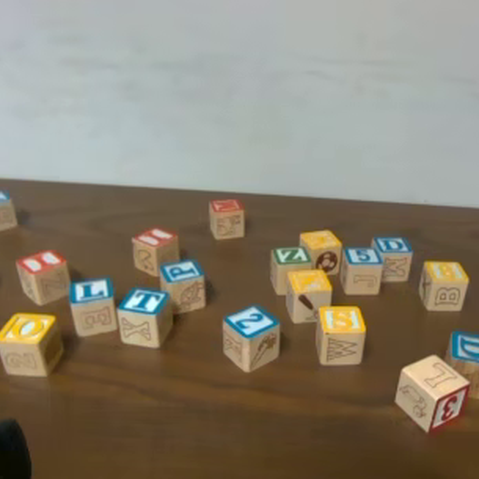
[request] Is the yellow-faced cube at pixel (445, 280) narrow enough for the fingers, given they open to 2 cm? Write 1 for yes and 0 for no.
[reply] 0
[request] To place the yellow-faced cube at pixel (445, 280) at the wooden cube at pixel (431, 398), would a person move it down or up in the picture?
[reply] down
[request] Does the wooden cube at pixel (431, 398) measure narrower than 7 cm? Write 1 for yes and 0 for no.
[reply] 1
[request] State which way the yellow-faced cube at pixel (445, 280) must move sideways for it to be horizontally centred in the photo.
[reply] left
